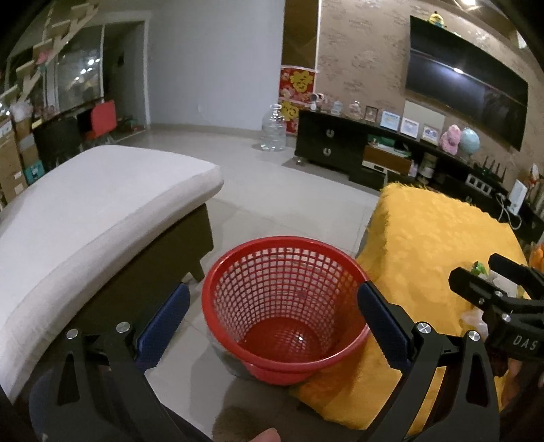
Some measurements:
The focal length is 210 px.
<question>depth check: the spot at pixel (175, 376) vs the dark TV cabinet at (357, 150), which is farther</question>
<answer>My answer is the dark TV cabinet at (357, 150).</answer>
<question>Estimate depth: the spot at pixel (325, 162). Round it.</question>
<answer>Depth: 1.46m.</answer>
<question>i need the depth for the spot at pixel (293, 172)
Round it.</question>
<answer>It's 1.48m away.</answer>
